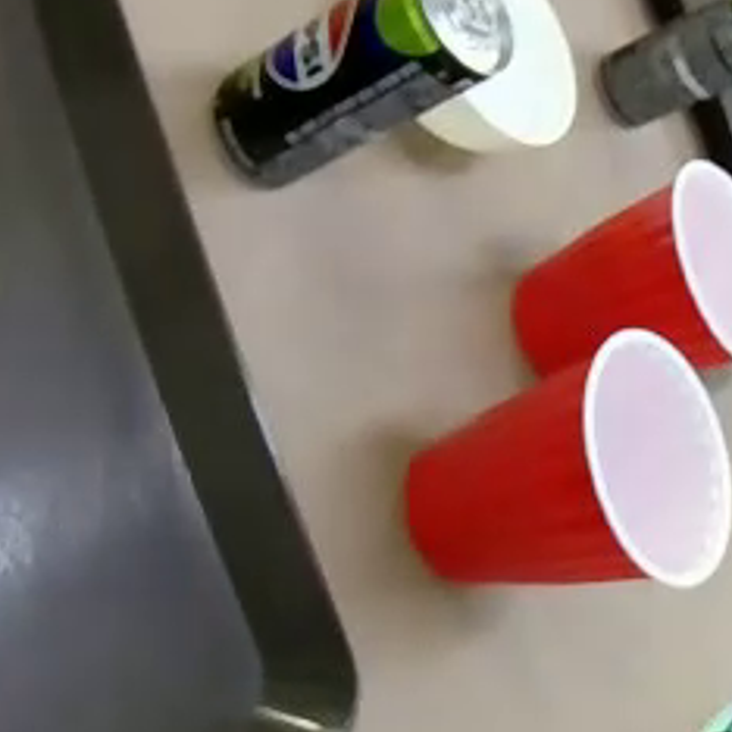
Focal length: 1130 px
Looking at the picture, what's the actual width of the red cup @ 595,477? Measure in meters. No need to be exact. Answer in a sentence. The span of the red cup @ 595,477 from edge to edge is 0.08 m.
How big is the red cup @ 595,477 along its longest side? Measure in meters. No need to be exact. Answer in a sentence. The real-world length of the red cup @ 595,477 comes to approximately 0.13 m.
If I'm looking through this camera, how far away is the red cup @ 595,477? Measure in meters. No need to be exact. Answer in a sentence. Along the camera's viewing axis, the red cup @ 595,477 is 0.40 m out.
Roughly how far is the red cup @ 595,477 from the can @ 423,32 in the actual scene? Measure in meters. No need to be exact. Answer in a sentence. Taking depth into account, the red cup @ 595,477 and the can @ 423,32 are 0.17 m apart.
